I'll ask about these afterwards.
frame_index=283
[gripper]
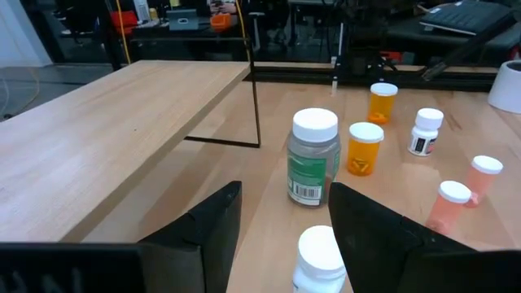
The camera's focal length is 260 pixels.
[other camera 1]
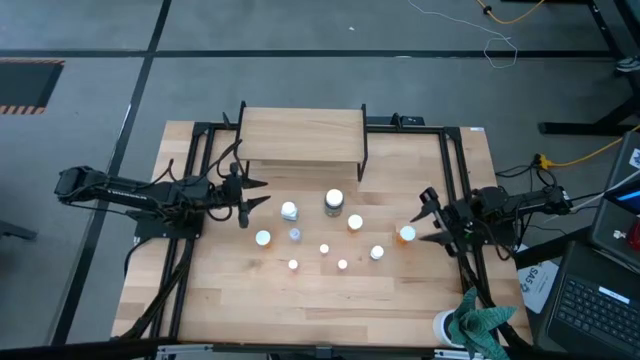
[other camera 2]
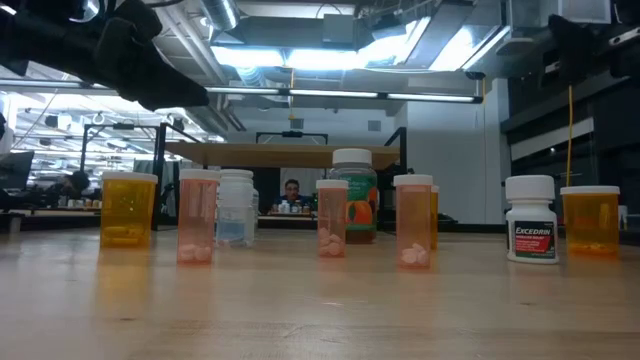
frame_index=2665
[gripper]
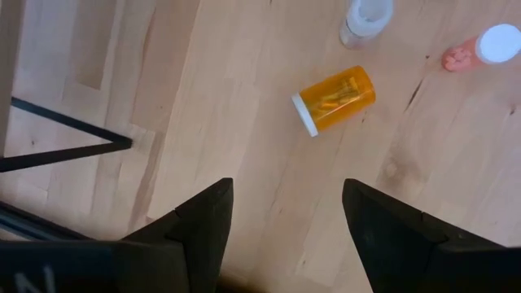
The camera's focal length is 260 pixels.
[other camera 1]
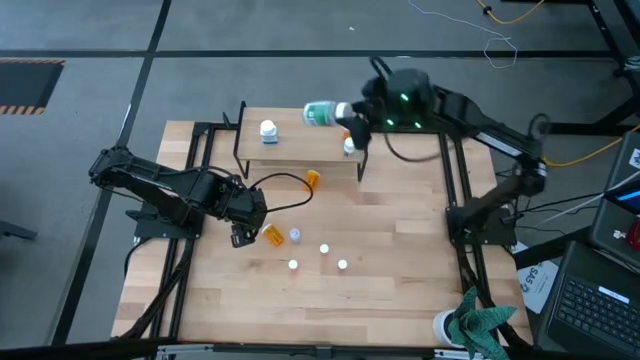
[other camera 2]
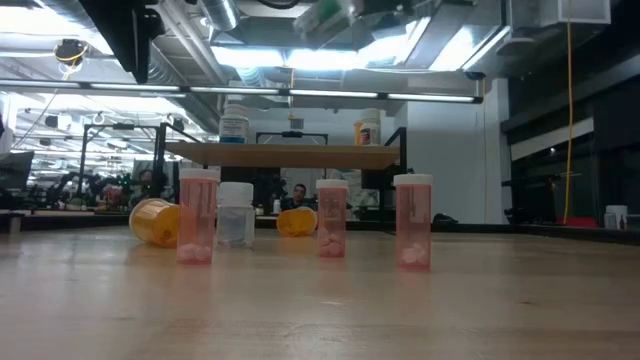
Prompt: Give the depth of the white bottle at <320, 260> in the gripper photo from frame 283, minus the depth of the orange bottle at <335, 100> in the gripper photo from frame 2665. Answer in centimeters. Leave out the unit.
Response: -4.1

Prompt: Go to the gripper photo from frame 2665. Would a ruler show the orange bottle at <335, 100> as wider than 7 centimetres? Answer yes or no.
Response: No

